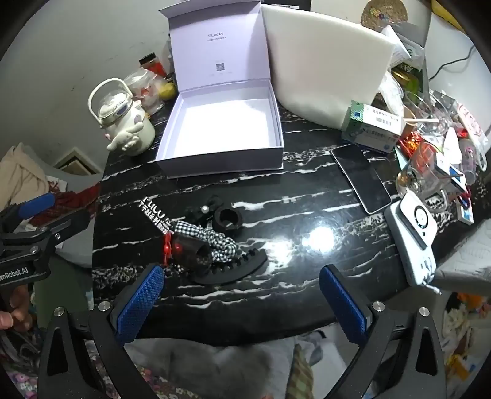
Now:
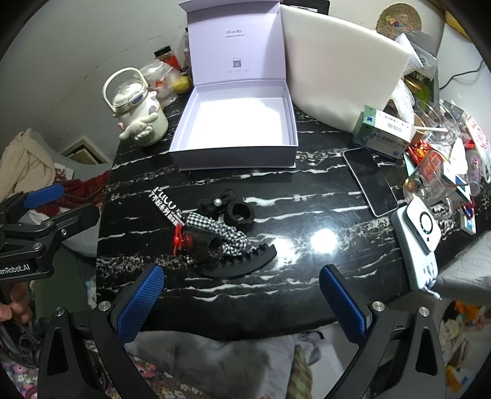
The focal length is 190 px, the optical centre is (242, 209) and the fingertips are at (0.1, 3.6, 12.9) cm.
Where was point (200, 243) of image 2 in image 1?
[189, 251]
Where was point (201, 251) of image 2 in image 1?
[190, 259]
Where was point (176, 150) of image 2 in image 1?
[162, 159]
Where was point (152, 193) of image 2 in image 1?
[141, 203]
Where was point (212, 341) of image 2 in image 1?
[207, 346]
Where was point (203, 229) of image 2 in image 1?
[192, 237]
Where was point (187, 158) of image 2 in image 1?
[173, 166]
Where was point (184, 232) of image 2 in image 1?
[173, 240]
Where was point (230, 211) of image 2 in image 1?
[217, 218]
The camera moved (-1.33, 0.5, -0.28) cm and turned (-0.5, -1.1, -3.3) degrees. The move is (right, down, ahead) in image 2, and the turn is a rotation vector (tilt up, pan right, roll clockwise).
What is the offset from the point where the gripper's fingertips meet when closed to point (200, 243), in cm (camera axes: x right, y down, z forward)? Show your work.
In image 1: (189, 251)
Lens distortion: too large to triangulate
Estimated depth ≈ 23.8 cm
Right of the camera ≈ -5.4 cm
Down from the camera ≈ 4.4 cm
Offset = (right, down, depth) − fingertips = (-5.4, 4.4, 23.8) − (0.1, 3.6, 12.9) = (-5.5, 0.8, 10.9) cm
Between the fingers? no
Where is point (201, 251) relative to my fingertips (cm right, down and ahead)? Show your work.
In image 1: (190, 259)
Lens distortion: too large to triangulate
Estimated depth ≈ 23.9 cm
Right of the camera ≈ -5.4 cm
Down from the camera ≈ 5.5 cm
Offset = (right, down, depth) − fingertips = (-5.4, 5.5, 23.9) − (0.1, 3.6, 12.9) = (-5.5, 1.9, 11.0) cm
Between the fingers? no
